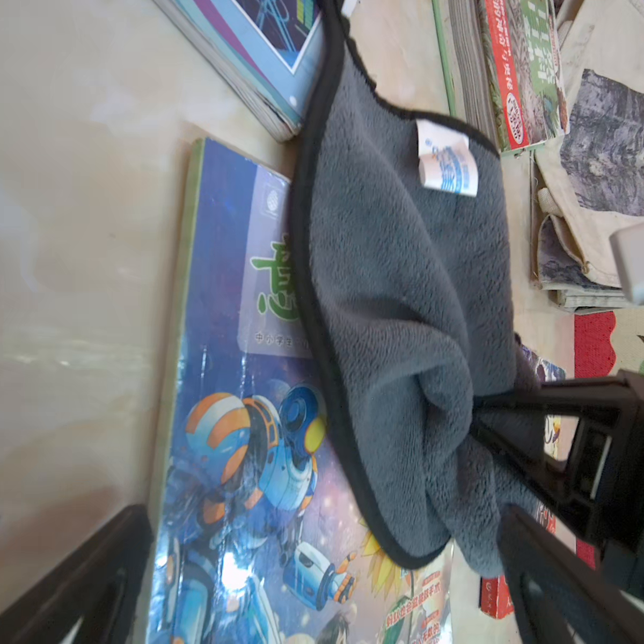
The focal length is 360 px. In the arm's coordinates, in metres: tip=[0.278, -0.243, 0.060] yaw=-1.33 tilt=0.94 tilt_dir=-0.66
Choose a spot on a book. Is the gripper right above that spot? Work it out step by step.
Book: pixel (274, 566)
Where the gripper would land: (239, 480)
Gap right in the picture ≈ 0.014 m
Gap up in the picture ≈ -0.033 m
Picture right, in the arm's axes = (cos(yaw), sin(yaw)) = (cos(-1.33), sin(-1.33)) = (0.238, -0.971)
Picture up, in the arm's axes = (-sin(yaw), cos(yaw)) = (0.971, 0.238)
Move = gap right × picture right + gap up × picture up = 0.014 × (0.238, -0.971) + (-0.033) × (0.971, 0.238) = (-0.029, -0.021) m
New position = tip + move = (0.278, -0.243) + (-0.029, -0.021) = (0.249, -0.264) m
Length of the move = √((-0.029)² + (-0.021)²) = 0.036 m
Lined up (within 0.02 m)? 0.036 ≥ 0.02, so no
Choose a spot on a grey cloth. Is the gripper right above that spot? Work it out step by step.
Grey cloth: pixel (400, 251)
Where the gripper would land: (239, 480)
Gap right in the picture ≈ 0.065 m
Gap up in the picture ≈ 0.080 m
Picture right, in the arm's axes = (cos(yaw), sin(yaw)) = (cos(-1.33), sin(-1.33)) = (0.238, -0.971)
Picture up, in the arm's axes = (-sin(yaw), cos(yaw)) = (0.971, 0.238)
Move = gap right × picture right + gap up × picture up = 0.065 × (0.238, -0.971) + 0.080 × (0.971, 0.238) = (0.093, -0.044) m
New position = tip + move = (0.278, -0.243) + (0.093, -0.044) = (0.371, -0.287) m
Length of the move = √(0.093² + (-0.044)²) = 0.103 m
Lined up (within 0.02 m)? 0.103 ≥ 0.02, so no
